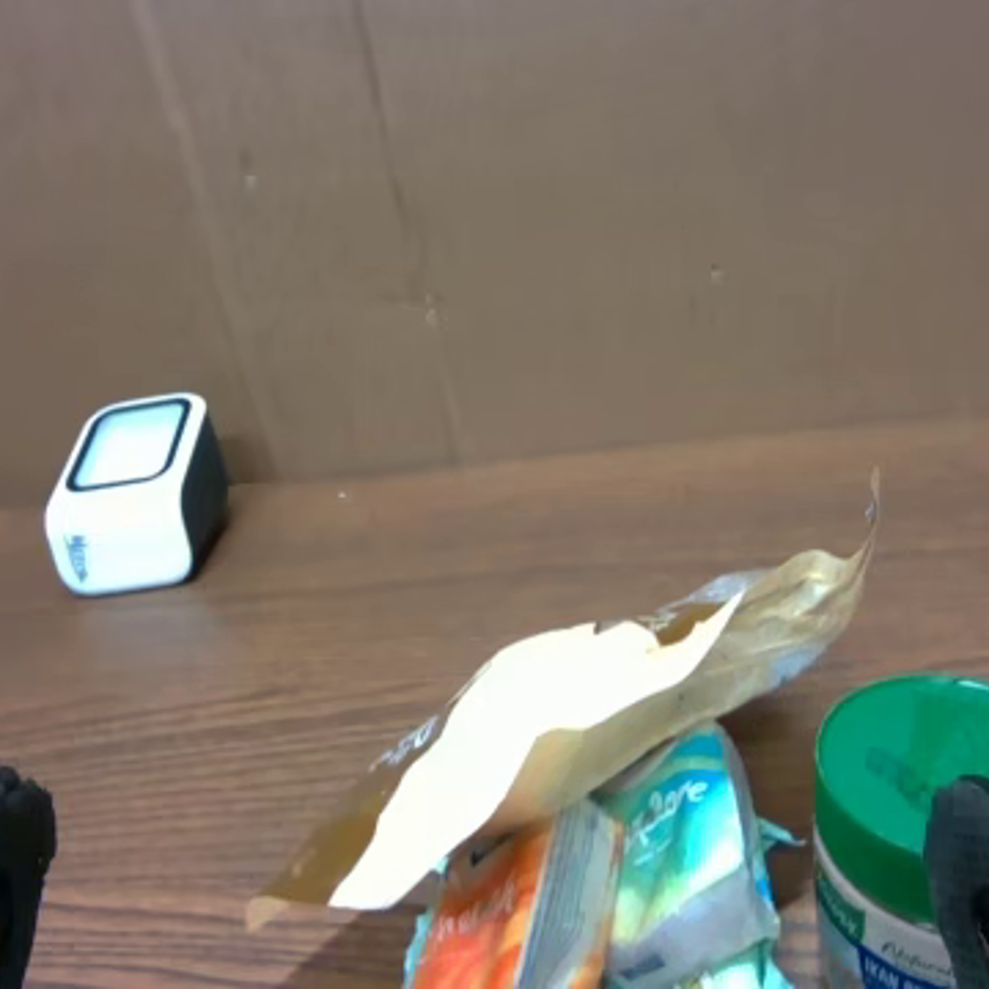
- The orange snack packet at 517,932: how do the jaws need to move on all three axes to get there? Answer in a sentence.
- Measured from the fingertips in the gripper frame, the orange snack packet at 517,932 lies 0.2 cm to the right, 11.1 cm down and 7.5 cm forward.
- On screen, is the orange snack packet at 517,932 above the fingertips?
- No.
